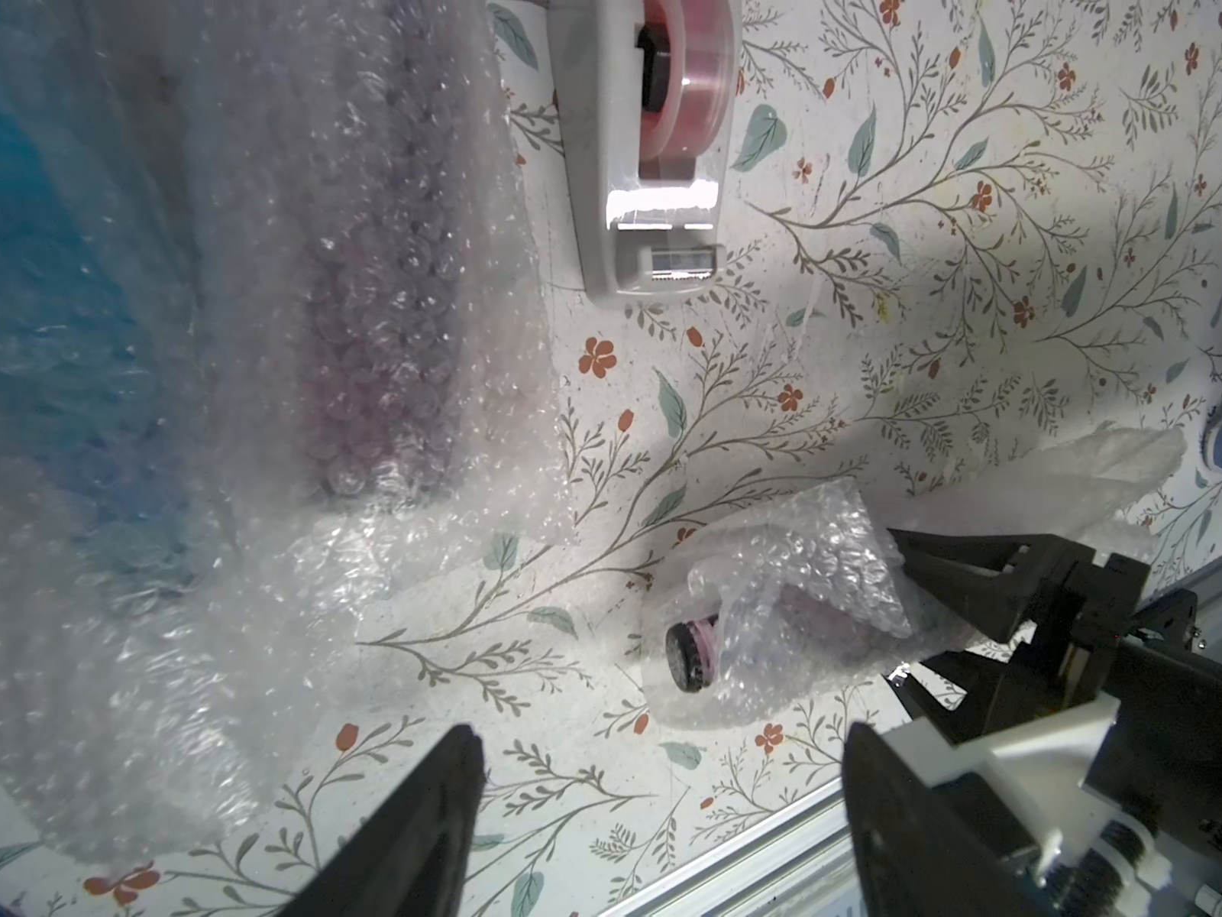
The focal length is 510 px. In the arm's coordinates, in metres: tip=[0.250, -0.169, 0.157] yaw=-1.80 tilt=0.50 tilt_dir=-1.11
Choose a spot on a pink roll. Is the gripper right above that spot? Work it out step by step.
Pink roll: pixel (645, 144)
Where the gripper would land: (538, 546)
Offset right in the image ≈ 0.038 m
Offset up in the image ≈ 0.136 m
Image right, in the arm's axes = (cos(yaw), sin(yaw)) = (cos(-1.80), sin(-1.80)) = (-0.227, -0.974)
Image up, in the arm's axes = (-sin(yaw), cos(yaw)) = (0.974, -0.227)
Move = offset right × image right + offset up × image up = 0.038 × (-0.227, -0.974) + 0.136 × (0.974, -0.227) = (0.124, -0.068) m
Target = tip + move = (0.250, -0.169) + (0.124, -0.068) = (0.374, -0.237) m
Distance to move = √(0.124² + (-0.068)²) = 0.141 m
Lined up (within 0.02 m)? 0.141 ≥ 0.02, so no
